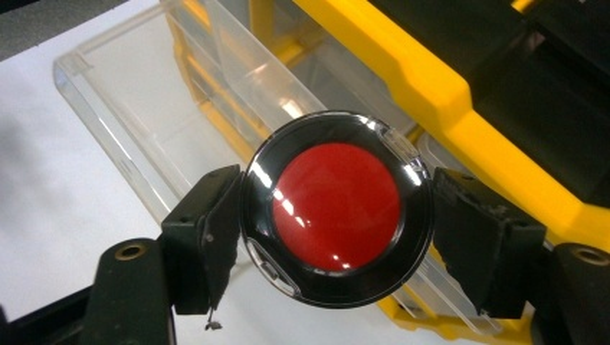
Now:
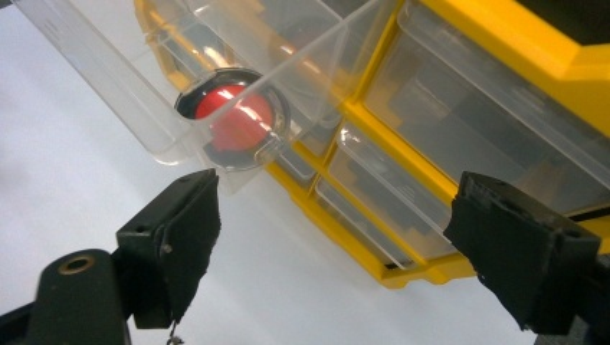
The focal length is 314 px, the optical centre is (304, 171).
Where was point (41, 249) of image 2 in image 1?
[82, 268]
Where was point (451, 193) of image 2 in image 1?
hidden
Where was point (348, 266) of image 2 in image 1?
hidden
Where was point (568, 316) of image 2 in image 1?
on the gripper
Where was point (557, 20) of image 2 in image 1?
[559, 176]
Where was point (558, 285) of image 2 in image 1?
on the gripper
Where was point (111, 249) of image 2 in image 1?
hidden
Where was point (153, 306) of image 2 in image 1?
on the gripper
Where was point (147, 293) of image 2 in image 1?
on the gripper
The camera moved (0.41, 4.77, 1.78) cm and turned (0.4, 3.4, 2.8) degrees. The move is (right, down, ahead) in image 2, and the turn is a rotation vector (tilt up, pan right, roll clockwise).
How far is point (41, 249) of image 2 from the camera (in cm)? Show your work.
Match in image 1: (82, 268)
Lens distortion: small
With the camera's turn undone = (82, 268) rotated by (-0.4, -3.4, -2.8) degrees = (58, 287)
Shift in y = 287 - 249 = 38 px
Pixels from centre = 287 - 171 = 116 px
Depth = (focal length · move down - pixels from centre · move ahead) / shift = (314 · 4.77 - 116 · 1.78) / 38 = (1497.78 - 206.48) / 38 = 1291.3 / 38 = 34.0 cm
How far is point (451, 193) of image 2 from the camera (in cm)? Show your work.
Match in image 1: hidden, so can't triangulate
Estimated depth ≈ 17.9 cm
